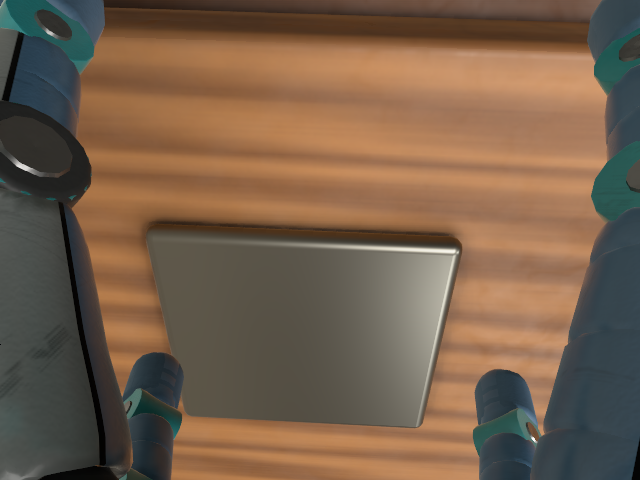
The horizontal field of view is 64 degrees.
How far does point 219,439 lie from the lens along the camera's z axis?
615 millimetres

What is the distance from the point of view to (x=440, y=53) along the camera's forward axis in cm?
33.9

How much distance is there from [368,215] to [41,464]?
38.1cm

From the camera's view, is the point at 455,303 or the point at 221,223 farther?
the point at 455,303

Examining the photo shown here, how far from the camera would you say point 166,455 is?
0.12 meters

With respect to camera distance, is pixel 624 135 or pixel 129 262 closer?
pixel 624 135

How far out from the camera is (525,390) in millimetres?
146

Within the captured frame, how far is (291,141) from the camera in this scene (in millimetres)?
381

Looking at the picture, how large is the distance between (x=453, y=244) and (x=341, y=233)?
8.9 cm

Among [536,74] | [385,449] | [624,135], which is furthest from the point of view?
[385,449]

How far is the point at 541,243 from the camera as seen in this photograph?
425 mm

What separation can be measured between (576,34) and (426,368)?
1.006ft

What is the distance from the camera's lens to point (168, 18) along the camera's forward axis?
366mm

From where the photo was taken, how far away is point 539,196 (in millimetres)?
399

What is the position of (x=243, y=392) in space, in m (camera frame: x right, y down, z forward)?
(-0.078, 0.156, 0.528)

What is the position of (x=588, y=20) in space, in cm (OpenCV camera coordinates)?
(20.1, -16.5, 38.8)

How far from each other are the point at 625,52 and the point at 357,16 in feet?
1.09

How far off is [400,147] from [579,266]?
0.632ft

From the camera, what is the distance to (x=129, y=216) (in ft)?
1.41

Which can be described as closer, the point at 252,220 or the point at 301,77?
the point at 301,77

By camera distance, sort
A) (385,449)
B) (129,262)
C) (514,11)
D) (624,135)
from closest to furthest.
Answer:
1. (624,135)
2. (514,11)
3. (129,262)
4. (385,449)

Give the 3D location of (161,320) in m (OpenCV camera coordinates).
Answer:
(-0.153, 0.078, 0.500)

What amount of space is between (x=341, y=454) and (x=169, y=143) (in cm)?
42.9
